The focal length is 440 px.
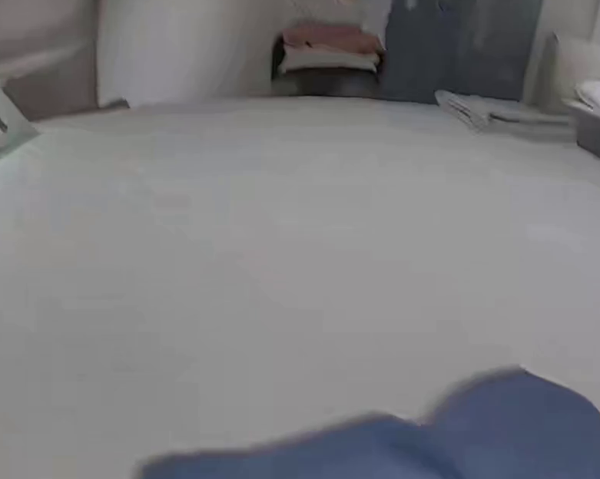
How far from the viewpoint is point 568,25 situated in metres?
2.462

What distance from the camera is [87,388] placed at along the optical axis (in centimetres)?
25.7

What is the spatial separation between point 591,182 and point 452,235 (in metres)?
0.442

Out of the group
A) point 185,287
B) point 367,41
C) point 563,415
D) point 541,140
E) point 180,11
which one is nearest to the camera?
point 563,415

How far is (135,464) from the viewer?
202 millimetres

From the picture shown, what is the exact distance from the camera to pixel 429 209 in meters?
0.490

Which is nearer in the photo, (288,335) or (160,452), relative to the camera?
(160,452)

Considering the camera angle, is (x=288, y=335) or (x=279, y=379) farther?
(x=288, y=335)

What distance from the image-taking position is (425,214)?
477 millimetres

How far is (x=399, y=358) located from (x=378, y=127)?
727mm

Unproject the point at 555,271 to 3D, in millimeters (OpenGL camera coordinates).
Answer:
(238, -24, -362)

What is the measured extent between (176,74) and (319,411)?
8.793ft

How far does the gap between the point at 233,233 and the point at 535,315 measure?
29.0 cm

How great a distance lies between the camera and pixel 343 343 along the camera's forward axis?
28.2 centimetres

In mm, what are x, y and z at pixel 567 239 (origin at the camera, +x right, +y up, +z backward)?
(299, 10, -433)

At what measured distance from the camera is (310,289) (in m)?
0.342

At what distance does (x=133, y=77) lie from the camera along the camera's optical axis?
2533 mm

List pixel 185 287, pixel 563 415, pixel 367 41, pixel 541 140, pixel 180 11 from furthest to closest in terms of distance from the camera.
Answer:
pixel 180 11
pixel 367 41
pixel 541 140
pixel 185 287
pixel 563 415

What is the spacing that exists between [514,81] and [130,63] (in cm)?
246.4

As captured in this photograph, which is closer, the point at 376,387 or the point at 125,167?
the point at 376,387

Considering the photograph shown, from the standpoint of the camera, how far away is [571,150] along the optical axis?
894 millimetres

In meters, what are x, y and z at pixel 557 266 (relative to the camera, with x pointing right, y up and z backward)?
(0.247, -0.020, -0.372)

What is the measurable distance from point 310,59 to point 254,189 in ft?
4.159
